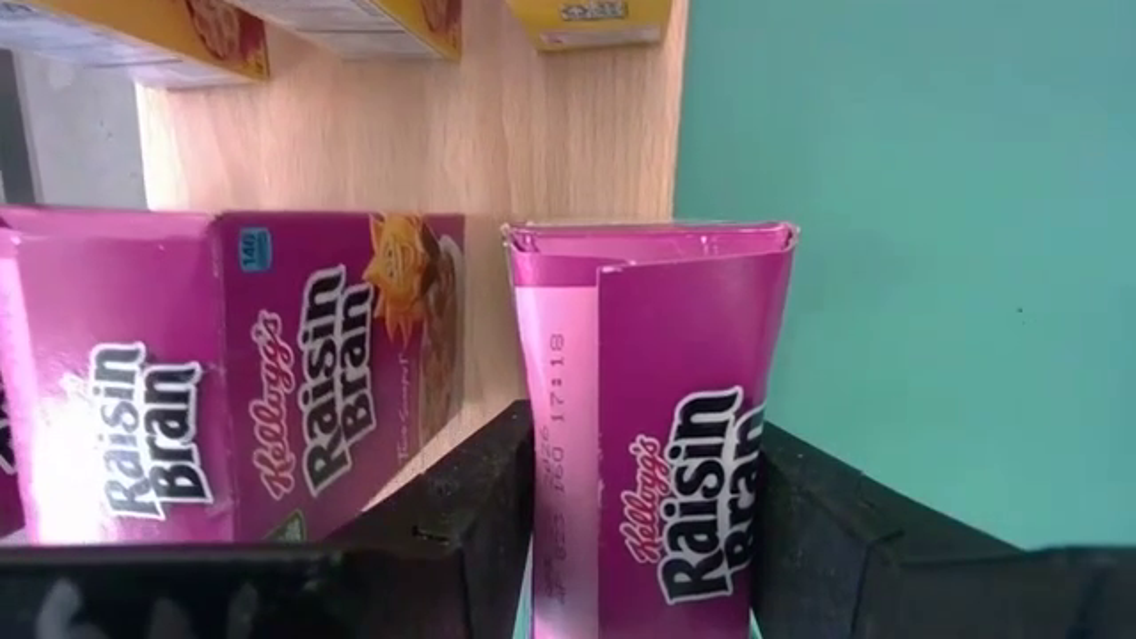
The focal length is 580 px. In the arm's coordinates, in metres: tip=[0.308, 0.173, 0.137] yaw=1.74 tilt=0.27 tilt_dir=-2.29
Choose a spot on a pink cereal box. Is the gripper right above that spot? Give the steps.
Pink cereal box: at (661, 426)
Where the gripper would land: (626, 425)
Error right in the image: about 0.008 m
Error up in the image: about 0.010 m
Image right, in the arm's axes = (cos(yaw), sin(yaw)) = (cos(1.74), sin(1.74)) = (-0.168, 0.986)
Image up, in the arm's axes = (-sin(yaw), cos(yaw)) = (-0.986, -0.168)
Move = error right * image right + error up * image up = 0.008 * (-0.168, 0.986) + 0.010 * (-0.986, -0.168) = (-0.011, 0.006) m
Goal = tip + move = (0.308, 0.173) + (-0.011, 0.006) = (0.297, 0.179) m
Length of the move = sqrt((-0.011)^2 + 0.006^2) = 0.013 m
Lined up (within 0.02 m)? 0.013 < 0.02, so yes
